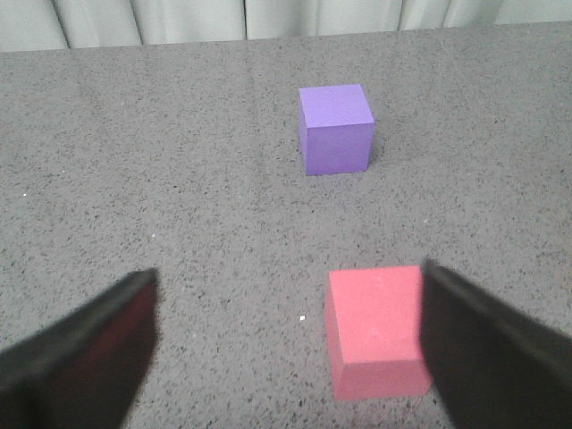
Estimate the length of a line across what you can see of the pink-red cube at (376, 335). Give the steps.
Actual size ≈ 7.9 cm
Edge pixels: (370, 269), (382, 396)
Size in pixels = √((382 - 370)² + (396 - 269)²) = 128 px
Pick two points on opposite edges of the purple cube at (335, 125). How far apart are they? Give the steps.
Actual size ≈ 8.2 cm
Edge pixels: (333, 85), (339, 172)
Size in pixels = √((339 - 333)² + (172 - 85)²) = 87 px
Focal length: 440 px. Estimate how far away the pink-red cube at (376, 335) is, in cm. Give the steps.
Distance = focal length × actual size / size in pixels = 440 × 7.9 / 128 = 27.2 cm
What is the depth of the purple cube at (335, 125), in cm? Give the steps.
Distance = focal length × actual size / size in pixels = 440 × 8.2 / 87 = 41.5 cm
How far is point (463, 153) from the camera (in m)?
0.44
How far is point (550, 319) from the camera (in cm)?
32.2
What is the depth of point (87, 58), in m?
0.57
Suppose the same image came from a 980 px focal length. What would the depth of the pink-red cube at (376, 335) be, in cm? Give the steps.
Distance = focal length × actual size / size in pixels = 980 × 7.9 / 128 = 60.5 cm
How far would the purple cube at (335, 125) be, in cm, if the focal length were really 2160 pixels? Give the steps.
Distance = focal length × actual size / size in pixels = 2160 × 8.2 / 87 = 203.6 cm
